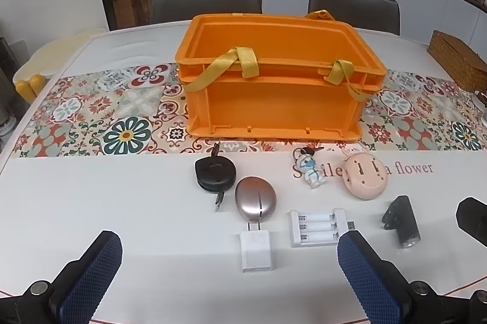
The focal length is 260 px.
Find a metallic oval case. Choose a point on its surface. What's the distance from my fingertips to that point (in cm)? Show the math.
Where the fingertips would meet: at (229, 227), depth ≈ 13.1 cm
Metallic oval case: at (255, 198), depth ≈ 32.1 cm
Forward = object depth − fingertip depth = 32.1 − 13.1 = 19.0 cm
Right of the fingertips ≈ 3.2 cm
Down from the fingertips ≈ 1.4 cm
Straight-line distance = √(forward² + right² + down²) = √(19.0² + 3.2² + 1.4²) = 19.3 cm
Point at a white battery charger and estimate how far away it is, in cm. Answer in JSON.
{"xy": [318, 226], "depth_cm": 31.7}
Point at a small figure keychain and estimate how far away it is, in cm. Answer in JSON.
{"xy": [312, 168], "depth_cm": 35.8}
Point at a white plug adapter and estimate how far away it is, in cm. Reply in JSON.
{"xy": [256, 249], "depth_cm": 28.6}
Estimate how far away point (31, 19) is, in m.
1.33
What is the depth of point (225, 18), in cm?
43.0
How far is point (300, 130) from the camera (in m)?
0.41
